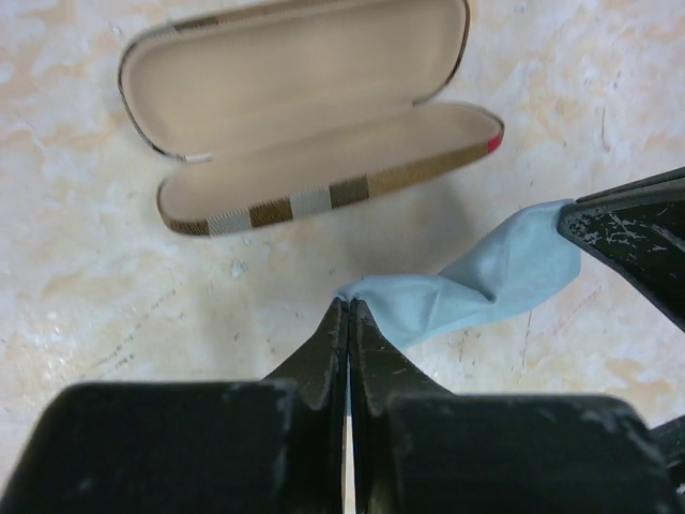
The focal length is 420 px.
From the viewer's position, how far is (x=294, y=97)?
0.218 meters

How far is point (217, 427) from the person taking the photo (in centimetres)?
3.2

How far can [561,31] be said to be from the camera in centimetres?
25.3

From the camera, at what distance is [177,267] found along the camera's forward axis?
20.5 centimetres

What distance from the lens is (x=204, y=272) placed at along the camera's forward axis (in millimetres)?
207

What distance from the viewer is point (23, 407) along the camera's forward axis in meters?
0.190

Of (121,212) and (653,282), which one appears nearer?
(653,282)

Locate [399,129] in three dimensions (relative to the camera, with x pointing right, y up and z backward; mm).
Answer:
(28, 71, -229)

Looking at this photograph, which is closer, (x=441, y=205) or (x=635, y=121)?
(x=441, y=205)

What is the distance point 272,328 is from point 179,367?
49 millimetres

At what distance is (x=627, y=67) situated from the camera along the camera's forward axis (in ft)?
0.860

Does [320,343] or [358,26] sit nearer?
[320,343]

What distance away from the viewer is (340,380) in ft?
0.274

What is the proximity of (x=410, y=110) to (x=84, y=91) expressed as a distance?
16.4 cm

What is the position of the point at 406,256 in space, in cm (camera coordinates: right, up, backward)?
(3.2, 0.1, -22.9)

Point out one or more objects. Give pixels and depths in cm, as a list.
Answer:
- table (87,321): 19.6 cm
- light-blue cloth (471,284): 15.8 cm

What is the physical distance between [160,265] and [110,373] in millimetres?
56

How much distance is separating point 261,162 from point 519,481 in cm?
20.3
